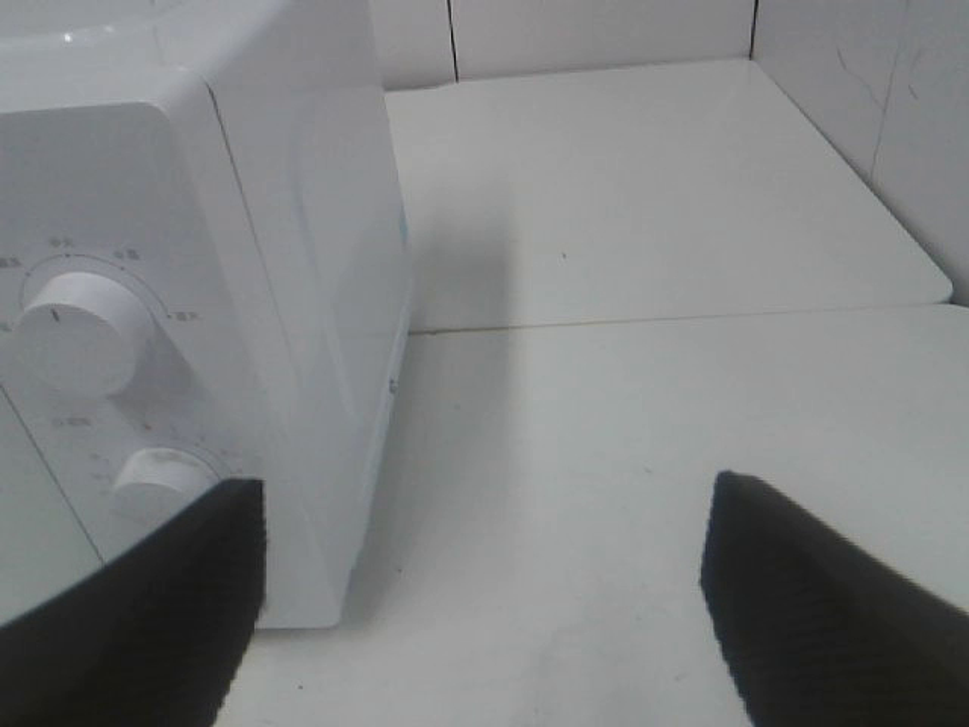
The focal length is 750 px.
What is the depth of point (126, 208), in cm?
22.6
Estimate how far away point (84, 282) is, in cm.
23.5
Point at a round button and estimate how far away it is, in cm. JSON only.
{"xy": [85, 332], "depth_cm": 23.2}
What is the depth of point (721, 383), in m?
0.478
